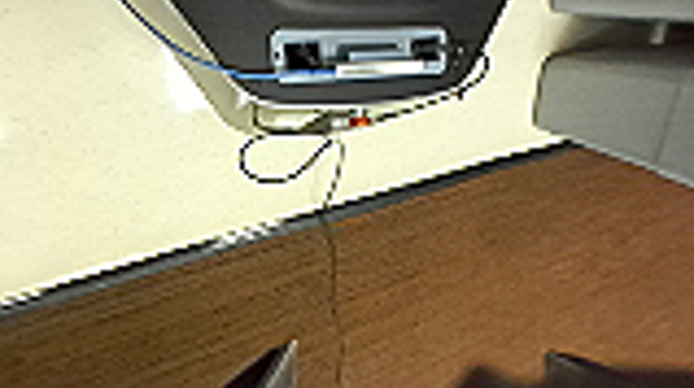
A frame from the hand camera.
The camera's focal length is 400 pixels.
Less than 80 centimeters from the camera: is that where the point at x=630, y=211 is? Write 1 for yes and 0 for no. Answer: 0
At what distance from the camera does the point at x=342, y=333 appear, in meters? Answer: I'd estimate 1.099 meters.
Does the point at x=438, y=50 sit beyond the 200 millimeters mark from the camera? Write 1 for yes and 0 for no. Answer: 1
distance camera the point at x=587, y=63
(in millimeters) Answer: Maybe 942 millimeters.
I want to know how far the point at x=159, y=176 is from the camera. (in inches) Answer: 30.0 inches, roughly.
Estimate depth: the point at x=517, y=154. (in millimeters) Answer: It's 1140 millimeters away.
